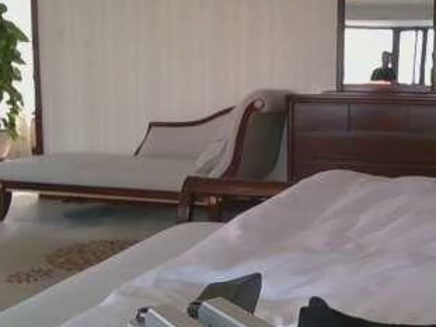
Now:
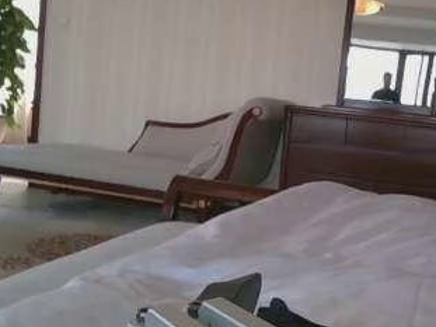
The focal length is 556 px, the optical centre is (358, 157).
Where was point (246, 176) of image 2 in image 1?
[253, 169]
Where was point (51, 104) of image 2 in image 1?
[52, 114]
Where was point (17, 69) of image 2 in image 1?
[14, 82]
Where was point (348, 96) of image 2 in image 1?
[347, 79]
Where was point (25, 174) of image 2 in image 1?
[36, 187]
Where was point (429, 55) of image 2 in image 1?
[423, 30]
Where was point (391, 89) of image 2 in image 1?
[389, 67]
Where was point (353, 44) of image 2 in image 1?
[347, 26]
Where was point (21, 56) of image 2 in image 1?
[17, 69]
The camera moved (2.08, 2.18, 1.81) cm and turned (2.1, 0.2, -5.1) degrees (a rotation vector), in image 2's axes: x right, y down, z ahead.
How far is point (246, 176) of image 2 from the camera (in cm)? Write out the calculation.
Match in image 1: (253, 169)
Lens distortion: small
Corrected for the turn = (253, 169) rotated by (-2.1, -0.2, 5.1) degrees = (249, 180)
Disparity in y = 180 - 176 = 4 px, too small to triangulate
Estimated depth ≈ 329.7 cm
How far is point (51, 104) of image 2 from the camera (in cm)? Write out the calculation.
Match in image 1: (52, 114)
Lens distortion: small
Corrected for the turn = (52, 114) rotated by (-2.1, -0.2, 5.1) degrees = (55, 107)
Disparity in x = 55 - 51 = 4 px, too small to triangulate
Estimated depth ≈ 398.1 cm
